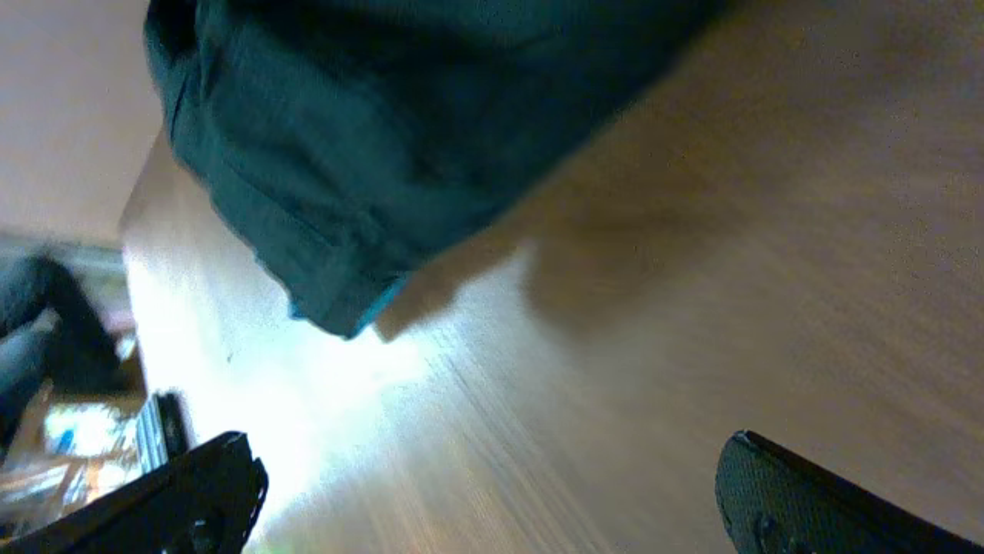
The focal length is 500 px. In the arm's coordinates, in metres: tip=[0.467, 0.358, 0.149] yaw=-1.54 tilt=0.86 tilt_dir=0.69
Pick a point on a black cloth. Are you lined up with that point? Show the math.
Black cloth: pixel (374, 116)
Going straight down, the gripper lands at: (692, 418)
Error right in the picture ~ -0.086 m
Error up in the picture ~ 0.120 m
Picture right, in the arm's axes = (cos(yaw), sin(yaw)) = (cos(-1.54), sin(-1.54)) = (0.031, -1.000)
Picture up, in the arm's axes = (-sin(yaw), cos(yaw)) = (1.000, 0.031)
Move = error right * picture right + error up * picture up = -0.086 * (0.031, -1.000) + 0.120 * (1.000, 0.031) = (0.117, 0.090) m
New position = tip + move = (0.467, 0.358) + (0.117, 0.090) = (0.584, 0.448) m
Length of the move = sqrt(0.117**2 + 0.090**2) = 0.148 m
Lined up (within 0.02 m)? 0.148 >= 0.02, so no
